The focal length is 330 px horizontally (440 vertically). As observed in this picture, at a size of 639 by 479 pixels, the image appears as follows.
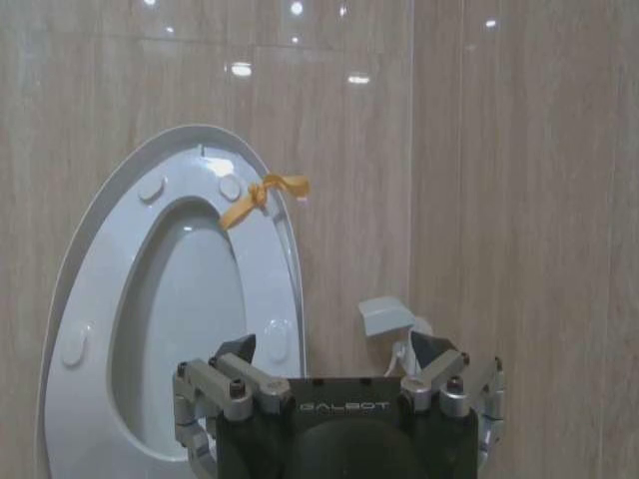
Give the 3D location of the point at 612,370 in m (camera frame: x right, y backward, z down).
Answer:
(0.278, -0.298, 0.089)

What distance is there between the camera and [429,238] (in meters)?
0.726

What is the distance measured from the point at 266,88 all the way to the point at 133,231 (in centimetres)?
44.0

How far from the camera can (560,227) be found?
0.364 m

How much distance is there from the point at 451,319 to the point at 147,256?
55.5cm

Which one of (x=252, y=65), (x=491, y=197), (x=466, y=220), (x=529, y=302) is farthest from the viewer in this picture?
(x=252, y=65)

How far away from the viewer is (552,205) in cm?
37.6

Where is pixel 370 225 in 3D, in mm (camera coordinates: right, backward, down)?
(133, -844, -41)

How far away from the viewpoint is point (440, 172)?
67.6cm

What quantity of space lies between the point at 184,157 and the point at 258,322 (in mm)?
262

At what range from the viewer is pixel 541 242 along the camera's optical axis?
1.284 feet

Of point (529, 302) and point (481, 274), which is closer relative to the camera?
point (529, 302)

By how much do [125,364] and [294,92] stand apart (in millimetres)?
590

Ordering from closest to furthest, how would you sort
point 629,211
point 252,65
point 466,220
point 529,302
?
point 629,211, point 529,302, point 466,220, point 252,65

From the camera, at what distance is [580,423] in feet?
1.081

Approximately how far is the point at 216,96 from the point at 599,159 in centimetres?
75.8

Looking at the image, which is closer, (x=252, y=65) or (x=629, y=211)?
(x=629, y=211)

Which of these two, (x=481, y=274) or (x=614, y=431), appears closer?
(x=614, y=431)

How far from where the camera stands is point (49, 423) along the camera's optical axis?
454mm

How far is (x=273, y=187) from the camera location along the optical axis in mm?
531

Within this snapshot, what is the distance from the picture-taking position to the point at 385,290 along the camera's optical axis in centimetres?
84.2

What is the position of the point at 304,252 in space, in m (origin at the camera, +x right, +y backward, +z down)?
(-0.043, -0.834, 0.014)

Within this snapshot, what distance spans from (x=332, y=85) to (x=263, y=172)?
37.6cm
